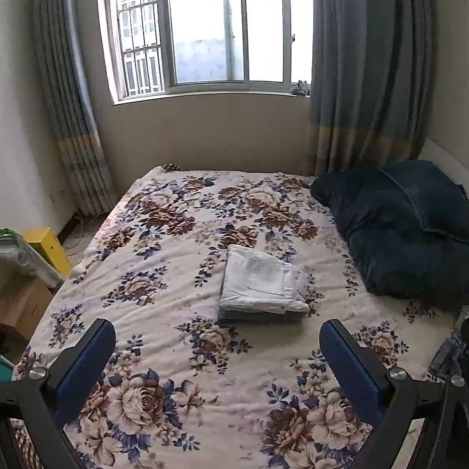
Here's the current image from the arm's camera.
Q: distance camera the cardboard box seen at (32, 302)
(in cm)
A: Roughly 114.6 centimetres from the viewpoint.
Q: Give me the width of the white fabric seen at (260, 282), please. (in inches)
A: Just about 10.5 inches.
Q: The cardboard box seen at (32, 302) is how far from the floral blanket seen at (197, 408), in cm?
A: It comes to 124.6 centimetres.
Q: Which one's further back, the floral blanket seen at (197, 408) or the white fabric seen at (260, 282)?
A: The white fabric is more distant.
